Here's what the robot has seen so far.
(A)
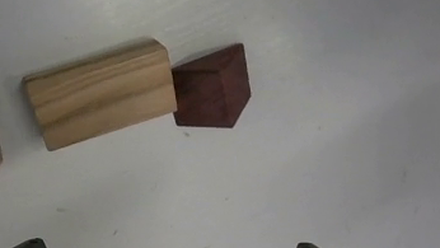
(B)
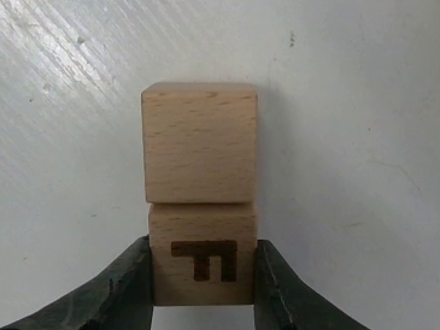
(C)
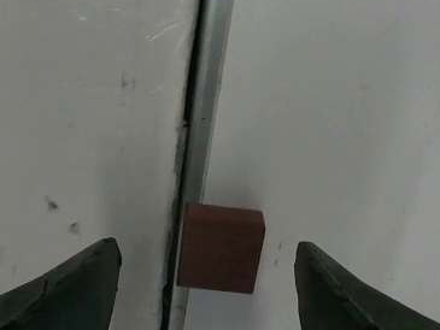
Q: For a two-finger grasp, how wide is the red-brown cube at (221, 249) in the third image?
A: Approx. 30 millimetres.
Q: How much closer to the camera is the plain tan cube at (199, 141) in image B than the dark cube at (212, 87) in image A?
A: 102 millimetres.
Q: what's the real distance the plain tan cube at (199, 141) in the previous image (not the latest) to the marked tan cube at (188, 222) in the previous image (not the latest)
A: Approx. 23 millimetres.
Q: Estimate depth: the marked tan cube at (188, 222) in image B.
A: Approx. 130 millimetres.
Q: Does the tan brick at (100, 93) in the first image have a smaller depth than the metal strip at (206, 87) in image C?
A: No.
